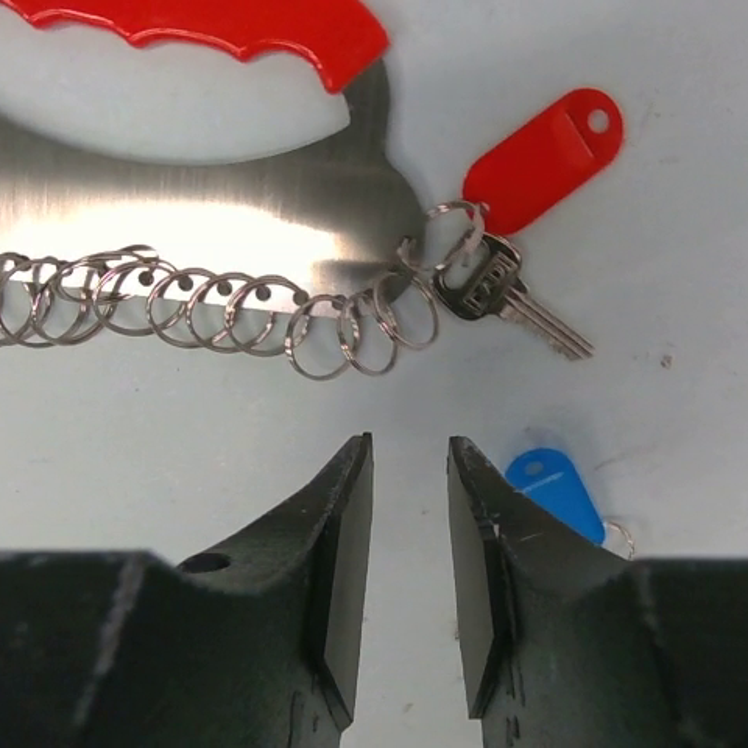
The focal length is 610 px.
Q: Tell me whether the oblong red plastic tag at (574, 139) is left or right of the end effector.
A: right
Q: Right or left: which way to slide the gripper toward the blue-capped key at (543, 474)?
A: right
Q: Teleop check — nudging the hand 12cm forward, would it still be short of the oblong red plastic tag at (574, 139)? Return a boolean.
A: False
Q: Forward gap along the gripper's axis between gripper tips and the blue-capped key at (543, 474) in cm? Just the number.
A: 1.1
